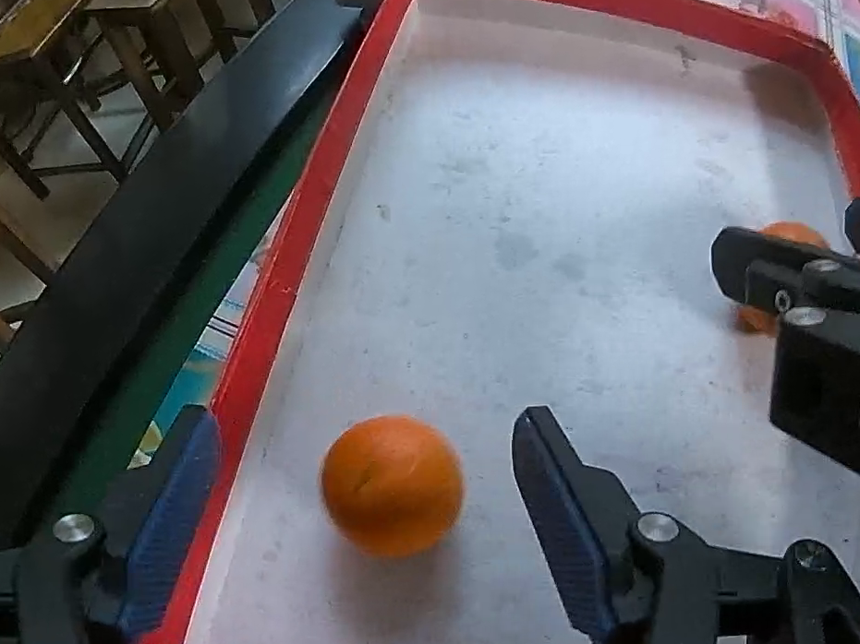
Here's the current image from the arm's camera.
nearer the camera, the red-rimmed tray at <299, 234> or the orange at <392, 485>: orange
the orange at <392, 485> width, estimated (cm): 3
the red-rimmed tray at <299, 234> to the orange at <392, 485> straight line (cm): 8
